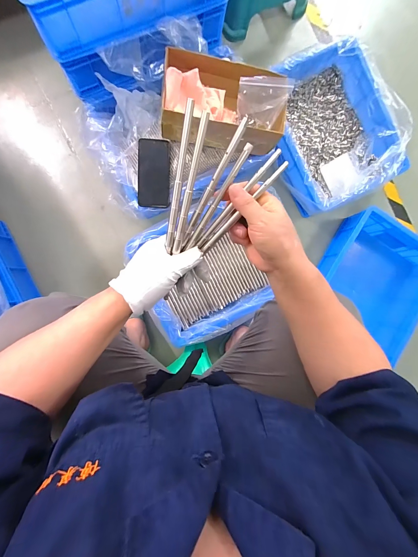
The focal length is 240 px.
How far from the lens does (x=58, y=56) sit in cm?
48.0

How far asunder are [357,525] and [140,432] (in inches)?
6.67

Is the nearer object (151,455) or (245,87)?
(151,455)

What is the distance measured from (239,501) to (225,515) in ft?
0.046

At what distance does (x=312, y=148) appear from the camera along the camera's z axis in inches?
29.08

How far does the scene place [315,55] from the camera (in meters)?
0.654

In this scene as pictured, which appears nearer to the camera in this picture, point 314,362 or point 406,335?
point 314,362

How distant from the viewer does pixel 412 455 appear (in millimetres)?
195

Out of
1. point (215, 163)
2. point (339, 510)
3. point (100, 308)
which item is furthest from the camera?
point (215, 163)

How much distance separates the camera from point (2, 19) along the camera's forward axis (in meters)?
0.673

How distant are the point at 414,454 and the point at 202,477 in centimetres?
17.7

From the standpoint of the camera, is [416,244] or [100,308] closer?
[100,308]

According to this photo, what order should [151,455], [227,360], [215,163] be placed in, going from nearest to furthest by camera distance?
[151,455] → [227,360] → [215,163]

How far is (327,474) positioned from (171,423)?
13.8cm

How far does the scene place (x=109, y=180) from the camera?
67.1cm

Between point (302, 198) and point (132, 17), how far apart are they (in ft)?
1.854

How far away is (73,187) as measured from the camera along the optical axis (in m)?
0.702

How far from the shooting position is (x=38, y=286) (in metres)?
0.681

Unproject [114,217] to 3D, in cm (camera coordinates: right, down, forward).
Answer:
(-28.5, -18.2, 71.2)

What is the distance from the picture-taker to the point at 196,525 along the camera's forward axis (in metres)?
0.145

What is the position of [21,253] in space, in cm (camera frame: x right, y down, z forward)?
(-52.8, -7.1, 66.7)

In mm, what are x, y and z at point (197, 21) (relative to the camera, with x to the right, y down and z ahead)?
(-26, -570, 524)

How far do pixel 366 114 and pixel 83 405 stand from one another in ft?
3.206
